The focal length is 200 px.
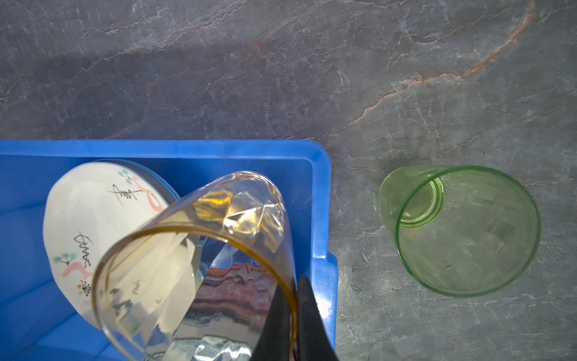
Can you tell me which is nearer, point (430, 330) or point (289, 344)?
point (289, 344)

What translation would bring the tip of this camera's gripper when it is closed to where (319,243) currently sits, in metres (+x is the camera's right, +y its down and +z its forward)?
(0.020, -0.006, 0.045)

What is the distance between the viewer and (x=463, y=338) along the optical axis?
23.4cm

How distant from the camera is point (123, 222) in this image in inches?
9.47

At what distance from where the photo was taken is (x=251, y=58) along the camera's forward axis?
0.731ft

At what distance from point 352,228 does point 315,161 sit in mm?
134

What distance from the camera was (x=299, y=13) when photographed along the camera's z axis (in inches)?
8.23

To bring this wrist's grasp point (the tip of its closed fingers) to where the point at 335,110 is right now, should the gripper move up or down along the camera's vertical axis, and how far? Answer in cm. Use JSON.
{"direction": "up", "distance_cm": 11.4}

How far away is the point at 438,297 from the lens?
0.759 ft

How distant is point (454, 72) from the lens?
0.643ft

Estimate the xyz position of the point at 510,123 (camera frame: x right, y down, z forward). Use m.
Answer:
(0.210, -0.045, 0.195)

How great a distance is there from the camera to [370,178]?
22.3 cm

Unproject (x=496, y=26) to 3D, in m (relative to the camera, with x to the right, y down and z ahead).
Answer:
(0.188, -0.127, 0.185)

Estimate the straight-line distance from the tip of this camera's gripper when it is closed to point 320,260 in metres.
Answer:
0.052

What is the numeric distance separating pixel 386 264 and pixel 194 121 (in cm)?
27.5

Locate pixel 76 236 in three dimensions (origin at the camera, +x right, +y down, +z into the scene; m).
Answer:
(-0.268, 0.072, 0.253)

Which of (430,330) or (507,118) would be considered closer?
(507,118)

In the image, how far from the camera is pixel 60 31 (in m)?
0.256

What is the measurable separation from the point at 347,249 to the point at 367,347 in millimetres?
125

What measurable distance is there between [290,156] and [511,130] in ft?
0.736

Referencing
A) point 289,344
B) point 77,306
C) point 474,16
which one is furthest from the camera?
point 77,306

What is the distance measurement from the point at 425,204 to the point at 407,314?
0.416 ft

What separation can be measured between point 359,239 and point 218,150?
0.181 metres

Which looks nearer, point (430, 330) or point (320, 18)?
point (320, 18)

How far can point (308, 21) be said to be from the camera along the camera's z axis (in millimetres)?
209

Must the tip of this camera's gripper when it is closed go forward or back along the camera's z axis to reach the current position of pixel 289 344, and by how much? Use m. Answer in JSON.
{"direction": "back", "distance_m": 0.033}

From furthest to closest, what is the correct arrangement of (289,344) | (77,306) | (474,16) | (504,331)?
(77,306)
(504,331)
(474,16)
(289,344)
